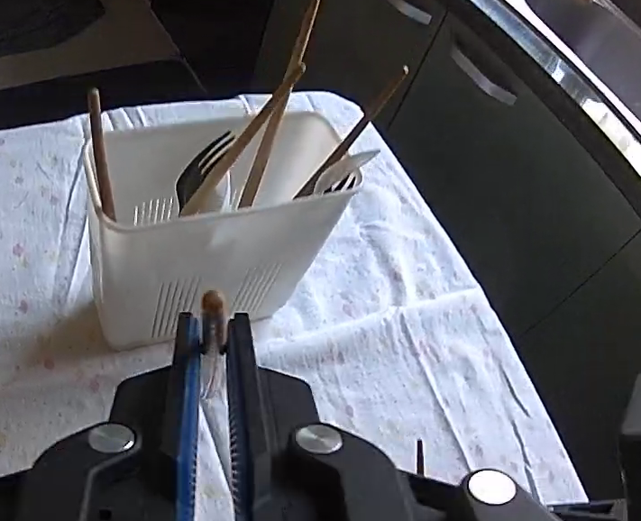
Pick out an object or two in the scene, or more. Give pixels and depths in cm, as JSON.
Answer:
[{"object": "sink", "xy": [620, 55], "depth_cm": 91.9}, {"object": "white slotted utensil holder", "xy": [206, 262], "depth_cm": 30.0}, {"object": "dark fork", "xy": [201, 163], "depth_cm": 30.8}]

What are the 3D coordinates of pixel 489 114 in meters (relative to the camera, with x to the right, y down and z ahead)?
(0.247, -0.199, 0.745)

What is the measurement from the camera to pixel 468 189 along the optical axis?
2.716 ft

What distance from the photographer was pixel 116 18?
166.5cm

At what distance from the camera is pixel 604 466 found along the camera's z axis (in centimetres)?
73.4

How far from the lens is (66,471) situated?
0.068 metres

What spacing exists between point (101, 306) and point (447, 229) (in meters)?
0.664

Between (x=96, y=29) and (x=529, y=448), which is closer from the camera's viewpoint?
(x=529, y=448)

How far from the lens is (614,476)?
0.716 metres

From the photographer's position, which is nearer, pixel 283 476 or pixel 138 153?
pixel 283 476

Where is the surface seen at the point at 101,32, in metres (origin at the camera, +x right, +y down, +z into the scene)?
(-0.702, -0.744, 1.603)

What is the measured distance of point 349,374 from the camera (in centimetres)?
42.0

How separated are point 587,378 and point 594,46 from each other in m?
0.634

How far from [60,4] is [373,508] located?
1.995 metres

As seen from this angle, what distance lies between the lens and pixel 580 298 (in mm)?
712

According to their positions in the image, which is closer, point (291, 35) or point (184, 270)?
point (184, 270)

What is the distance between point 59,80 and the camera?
143.5cm

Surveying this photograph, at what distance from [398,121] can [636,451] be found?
79.5cm
